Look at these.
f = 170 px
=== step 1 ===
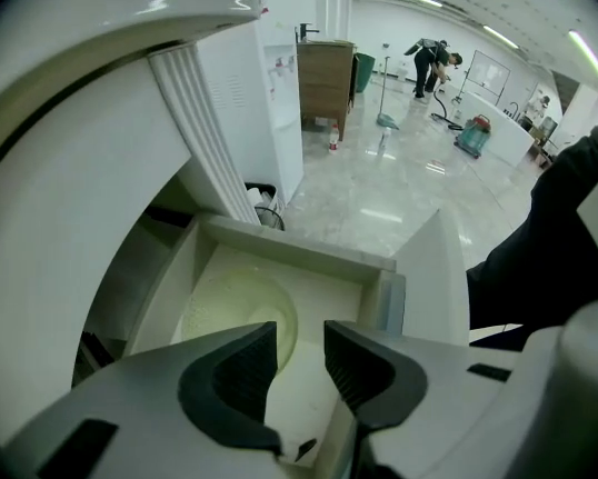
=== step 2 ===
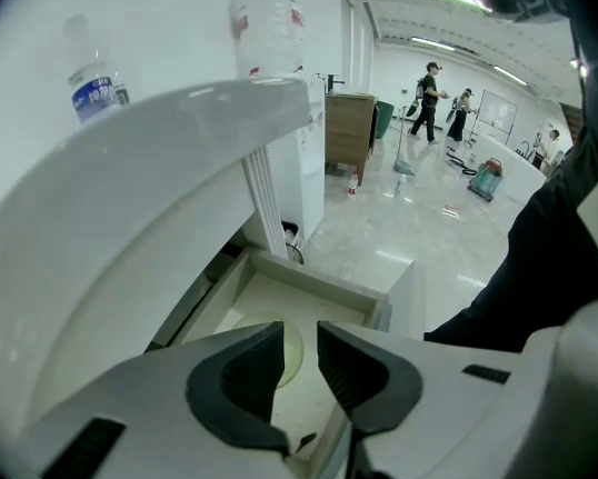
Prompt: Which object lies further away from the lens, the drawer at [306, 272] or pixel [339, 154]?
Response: Pixel [339, 154].

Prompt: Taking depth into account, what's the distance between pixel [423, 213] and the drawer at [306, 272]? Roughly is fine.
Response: Roughly 139 cm.

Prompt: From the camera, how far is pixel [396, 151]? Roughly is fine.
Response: Roughly 208 cm.

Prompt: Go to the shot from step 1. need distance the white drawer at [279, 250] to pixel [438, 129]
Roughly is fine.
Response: Roughly 266 cm.

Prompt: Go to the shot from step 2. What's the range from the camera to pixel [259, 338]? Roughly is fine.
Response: Roughly 9 cm.

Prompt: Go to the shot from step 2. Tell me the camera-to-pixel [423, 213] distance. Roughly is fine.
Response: Roughly 117 cm.

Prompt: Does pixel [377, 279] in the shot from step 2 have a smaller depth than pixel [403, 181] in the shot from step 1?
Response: Yes.

